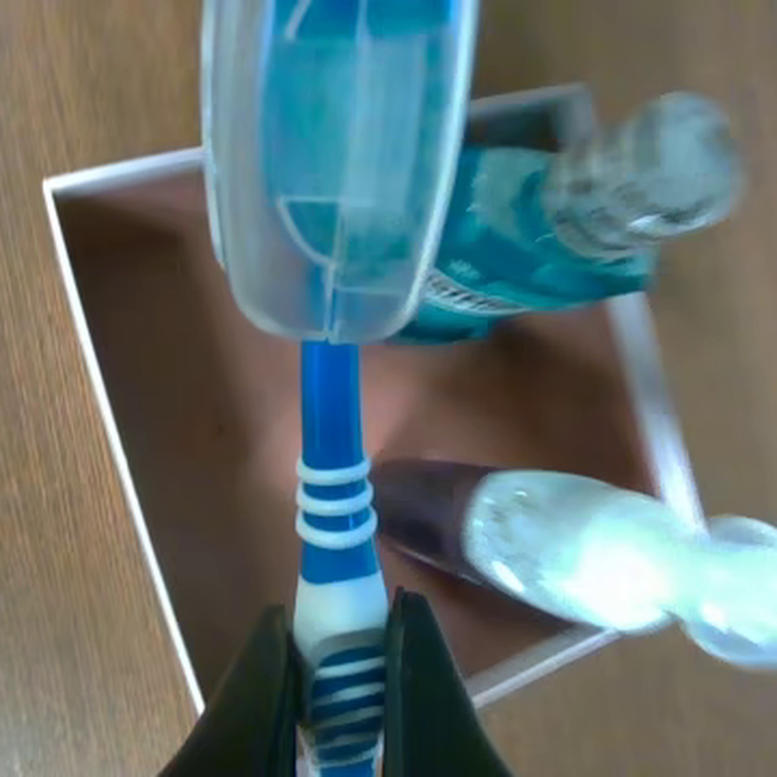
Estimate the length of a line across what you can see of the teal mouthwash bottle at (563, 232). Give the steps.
Actual span ≈ 4.6 cm
Edge pixels: (543, 152), (582, 302)
Span in pixels = √((582 − 543)² + (302 − 152)²) = 155 px
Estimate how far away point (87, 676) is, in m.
0.279
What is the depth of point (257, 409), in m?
0.306
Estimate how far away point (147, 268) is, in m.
0.294
